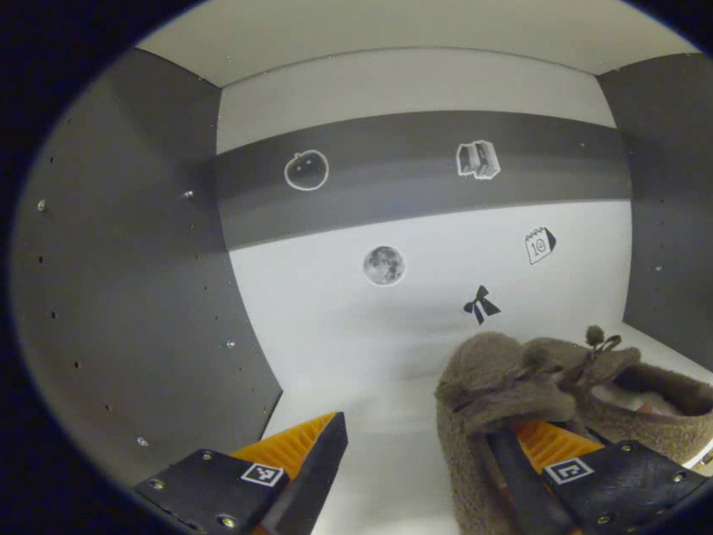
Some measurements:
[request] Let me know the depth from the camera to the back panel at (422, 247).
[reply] 24.7 cm
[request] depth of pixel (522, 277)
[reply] 24.3 cm
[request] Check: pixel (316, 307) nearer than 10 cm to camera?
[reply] No
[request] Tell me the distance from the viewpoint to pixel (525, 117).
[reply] 20.2 cm
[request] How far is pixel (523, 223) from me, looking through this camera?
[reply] 23.1 cm
